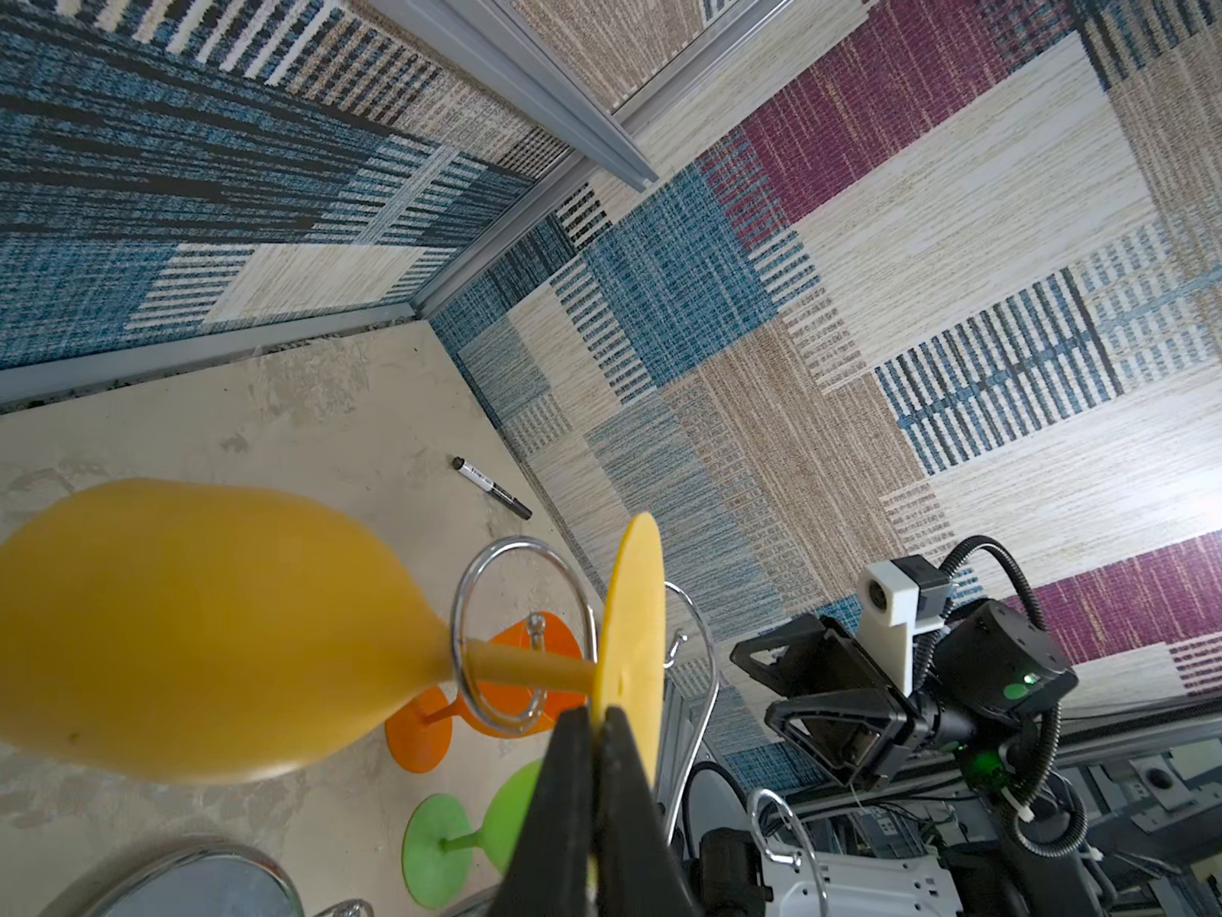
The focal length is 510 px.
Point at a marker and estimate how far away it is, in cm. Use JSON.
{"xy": [491, 487], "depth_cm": 70.9}
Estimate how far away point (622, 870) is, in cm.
6.2
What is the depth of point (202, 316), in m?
0.477
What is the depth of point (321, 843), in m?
0.377
